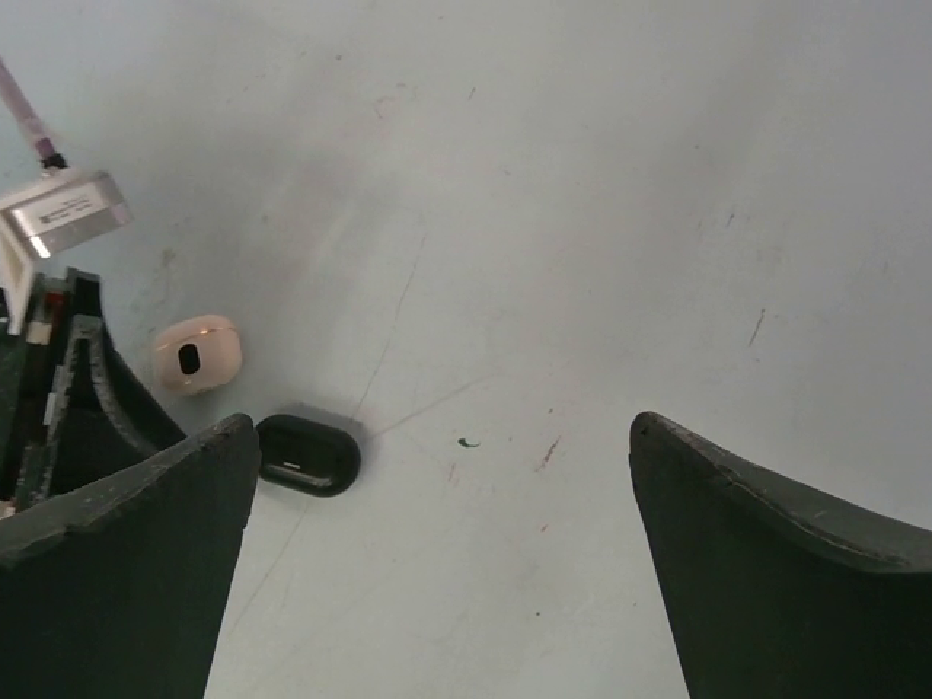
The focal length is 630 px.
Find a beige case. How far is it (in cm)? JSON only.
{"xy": [197, 354], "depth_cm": 37.2}
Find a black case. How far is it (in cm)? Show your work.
Position in the image: (309, 455)
Edge pixels: (296, 489), (315, 423)
Size in the image = √((315 - 296)² + (489 - 423)²) = 69 px
Physical size ≈ 3.7 cm
Distance from the camera = focal length · physical size / size in the image = 630 · 3.7 / 69 = 33.8 cm
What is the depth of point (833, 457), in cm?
33.4
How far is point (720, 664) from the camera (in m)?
0.101
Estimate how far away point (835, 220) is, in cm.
37.4
